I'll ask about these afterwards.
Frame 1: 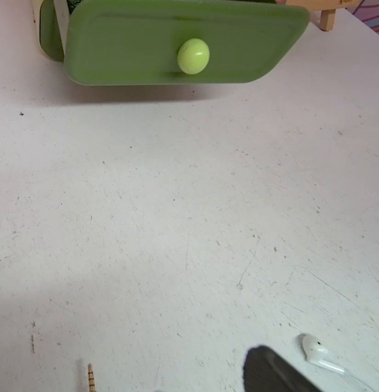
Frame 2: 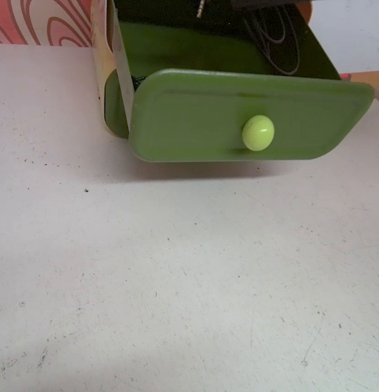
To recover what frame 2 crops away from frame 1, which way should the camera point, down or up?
Down.
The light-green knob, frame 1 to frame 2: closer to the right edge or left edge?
Right edge.
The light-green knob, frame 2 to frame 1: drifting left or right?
Left.
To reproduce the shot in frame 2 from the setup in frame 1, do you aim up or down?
Up.
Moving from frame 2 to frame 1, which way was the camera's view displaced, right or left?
Right.
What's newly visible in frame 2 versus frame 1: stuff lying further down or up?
Up.
